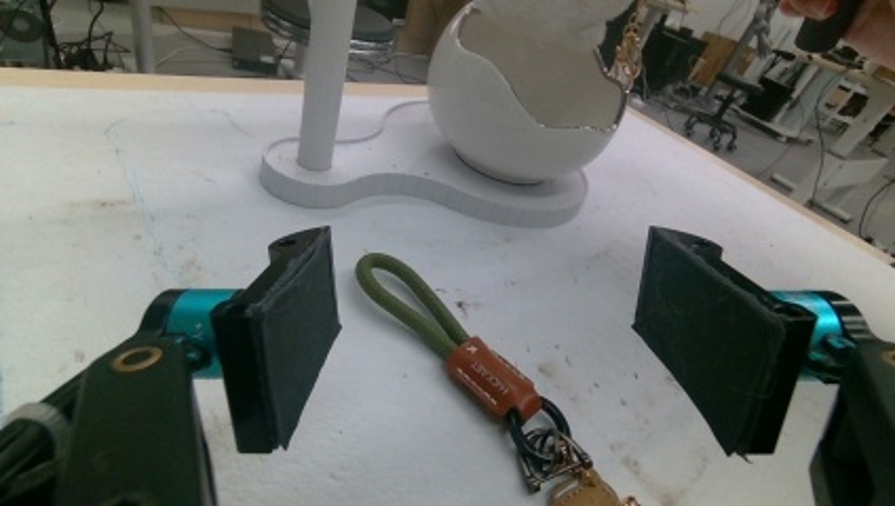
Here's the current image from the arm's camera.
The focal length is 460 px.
> Turn the image a quarter turn counterclockwise. Which of the orange tag at pixel (494, 382) or the keychain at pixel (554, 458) would then be further right?
the keychain
> Printing this photo line by line beginning at the top, would the orange tag at pixel (494, 382) start printing earlier than the keychain?
yes
